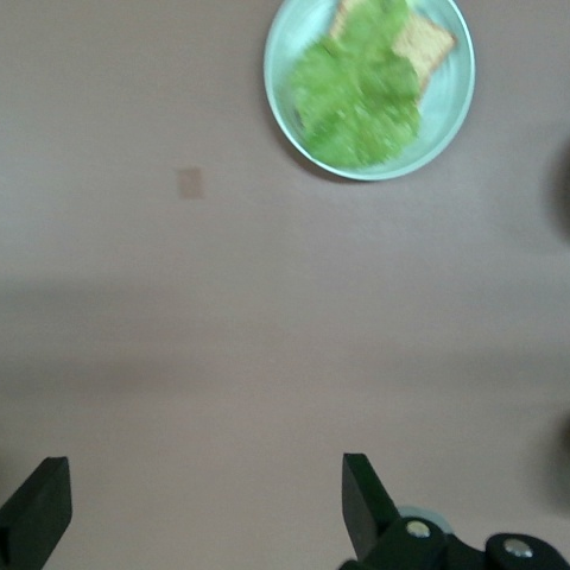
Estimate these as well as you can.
| forward distance from the fingertips along the approach axis to the plate @ (x=301, y=23) | 296 mm |
| Image up/down needed from the tool axis for the plate @ (x=301, y=23) | up |
| the plate @ (x=301, y=23) lateral position vs fingertips | right by 70 mm |
